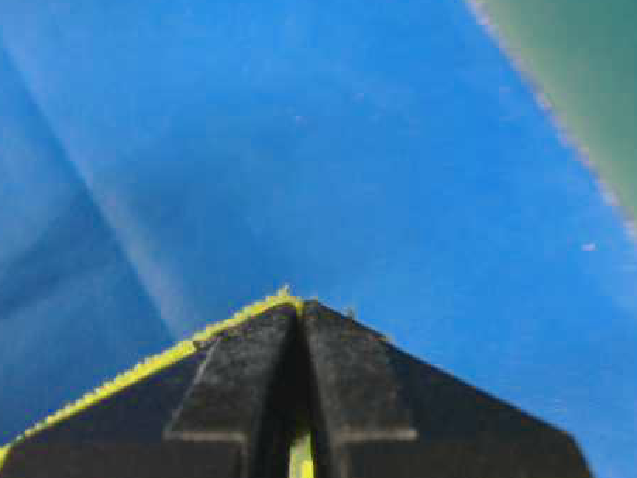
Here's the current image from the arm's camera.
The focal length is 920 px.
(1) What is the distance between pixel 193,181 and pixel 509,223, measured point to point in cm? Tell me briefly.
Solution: About 11.5 cm apart.
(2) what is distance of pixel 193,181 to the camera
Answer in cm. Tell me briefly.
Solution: The camera is 32.3 cm from pixel 193,181.
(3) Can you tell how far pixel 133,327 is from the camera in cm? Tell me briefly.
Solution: Estimated at 30.2 cm.
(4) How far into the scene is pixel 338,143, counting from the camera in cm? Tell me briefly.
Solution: I'd estimate 33.6 cm.
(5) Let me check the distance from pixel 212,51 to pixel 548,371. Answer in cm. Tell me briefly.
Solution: Around 16.8 cm, point to point.
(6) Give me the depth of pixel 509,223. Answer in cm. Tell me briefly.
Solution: It's roughly 33.6 cm from the lens.
